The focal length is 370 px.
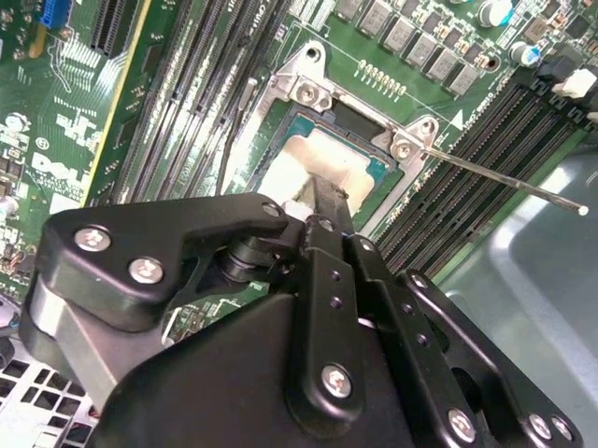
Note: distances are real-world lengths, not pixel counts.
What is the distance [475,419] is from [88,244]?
3.12 inches

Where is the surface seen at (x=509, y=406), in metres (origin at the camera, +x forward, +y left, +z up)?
(0.084, -0.049, -0.043)

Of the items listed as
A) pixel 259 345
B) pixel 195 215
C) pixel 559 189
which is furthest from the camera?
pixel 559 189

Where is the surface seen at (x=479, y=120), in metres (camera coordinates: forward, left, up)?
(0.156, -0.077, 0.043)

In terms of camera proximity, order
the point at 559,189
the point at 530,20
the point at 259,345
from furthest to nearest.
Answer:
the point at 559,189 > the point at 530,20 > the point at 259,345

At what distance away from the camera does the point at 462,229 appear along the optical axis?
0.595 ft

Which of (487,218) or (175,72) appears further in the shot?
(487,218)

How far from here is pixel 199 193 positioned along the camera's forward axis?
17.1 cm

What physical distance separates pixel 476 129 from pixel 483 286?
0.08 meters

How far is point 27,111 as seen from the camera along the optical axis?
0.15 m

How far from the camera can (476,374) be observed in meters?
0.10

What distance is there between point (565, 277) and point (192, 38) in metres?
0.17

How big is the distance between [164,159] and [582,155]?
184 millimetres

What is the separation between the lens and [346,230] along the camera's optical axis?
5.18 inches

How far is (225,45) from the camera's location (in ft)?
0.46

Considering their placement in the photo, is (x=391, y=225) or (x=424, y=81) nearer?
(x=424, y=81)

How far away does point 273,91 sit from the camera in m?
0.15

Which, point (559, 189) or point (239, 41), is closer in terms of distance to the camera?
point (239, 41)

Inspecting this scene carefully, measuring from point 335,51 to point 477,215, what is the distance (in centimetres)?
10.3

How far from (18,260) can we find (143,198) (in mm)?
84

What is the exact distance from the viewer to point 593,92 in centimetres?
13.3

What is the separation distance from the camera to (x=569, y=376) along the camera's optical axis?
0.13 meters

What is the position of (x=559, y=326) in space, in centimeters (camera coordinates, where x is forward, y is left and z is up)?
(14.0, -10.0, -4.0)
